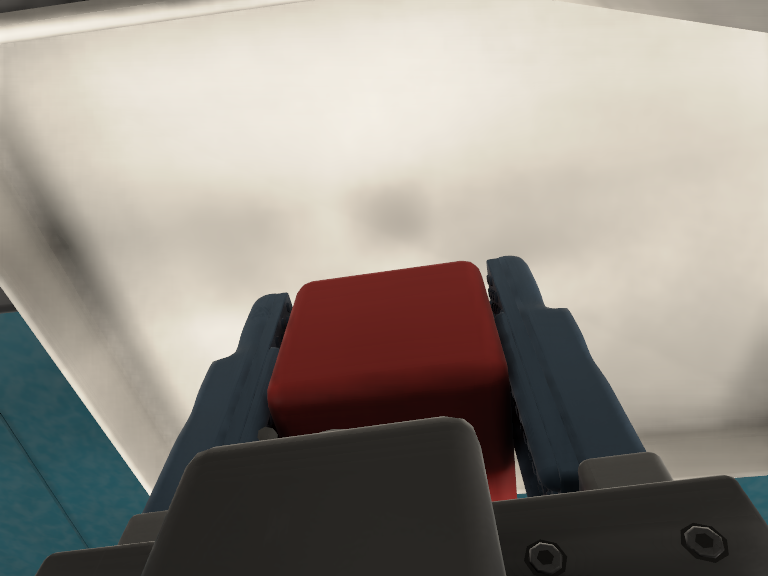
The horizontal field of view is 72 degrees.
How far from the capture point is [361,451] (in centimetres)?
5.3

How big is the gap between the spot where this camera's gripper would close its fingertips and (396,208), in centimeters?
6.2

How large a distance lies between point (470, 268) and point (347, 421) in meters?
0.05

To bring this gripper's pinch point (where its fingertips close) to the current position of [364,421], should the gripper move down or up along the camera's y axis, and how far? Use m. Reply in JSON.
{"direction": "down", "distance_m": 0.020}

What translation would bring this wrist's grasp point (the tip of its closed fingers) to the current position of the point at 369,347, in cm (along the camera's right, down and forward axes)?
(-0.6, 0.5, -4.1)

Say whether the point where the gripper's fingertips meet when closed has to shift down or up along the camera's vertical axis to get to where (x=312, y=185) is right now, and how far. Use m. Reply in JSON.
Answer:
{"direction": "up", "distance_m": 0.047}

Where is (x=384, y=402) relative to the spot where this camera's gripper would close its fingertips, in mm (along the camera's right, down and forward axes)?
(-3, 15, -49)

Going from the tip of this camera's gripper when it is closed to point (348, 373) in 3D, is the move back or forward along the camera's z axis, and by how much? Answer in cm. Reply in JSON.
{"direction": "back", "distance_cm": 4.7}

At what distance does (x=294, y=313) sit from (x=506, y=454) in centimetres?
6.1

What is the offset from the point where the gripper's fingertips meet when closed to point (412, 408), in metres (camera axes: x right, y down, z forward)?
(0.003, 0.017, -0.048)

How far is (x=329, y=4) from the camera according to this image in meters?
0.16

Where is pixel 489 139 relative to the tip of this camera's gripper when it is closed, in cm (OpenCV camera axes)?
(3.5, -6.1, 3.1)

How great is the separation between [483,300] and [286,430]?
5.4 cm

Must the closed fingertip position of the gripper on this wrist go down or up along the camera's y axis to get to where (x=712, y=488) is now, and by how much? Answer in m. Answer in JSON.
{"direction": "down", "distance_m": 0.017}

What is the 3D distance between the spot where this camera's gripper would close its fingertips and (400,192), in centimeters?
6.3

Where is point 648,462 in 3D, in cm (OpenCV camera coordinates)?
(4.0, 2.6, 8.0)

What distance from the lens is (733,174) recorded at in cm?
19.9

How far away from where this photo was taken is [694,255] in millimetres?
221

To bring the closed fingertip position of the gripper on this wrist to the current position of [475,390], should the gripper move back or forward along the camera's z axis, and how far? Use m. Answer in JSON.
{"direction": "back", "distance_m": 0.051}

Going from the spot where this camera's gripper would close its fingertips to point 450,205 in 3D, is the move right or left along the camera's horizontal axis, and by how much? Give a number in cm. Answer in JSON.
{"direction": "right", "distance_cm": 2.3}
